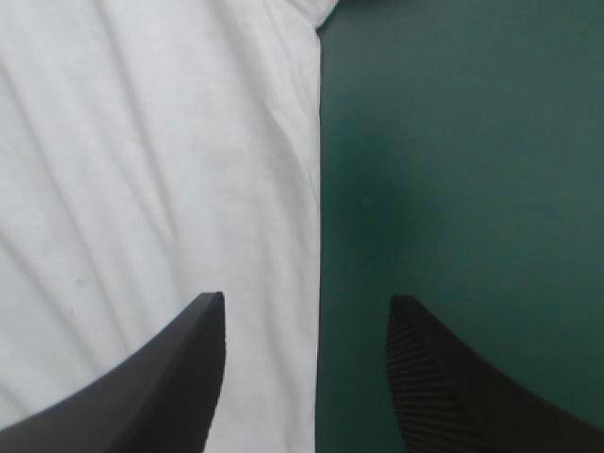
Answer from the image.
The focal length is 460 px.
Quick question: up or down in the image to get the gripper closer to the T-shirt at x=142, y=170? up
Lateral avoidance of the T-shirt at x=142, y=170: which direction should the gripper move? right
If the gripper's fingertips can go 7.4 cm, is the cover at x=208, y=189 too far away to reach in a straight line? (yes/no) Yes.
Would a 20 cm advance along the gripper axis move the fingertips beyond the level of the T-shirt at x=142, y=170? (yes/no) Yes.
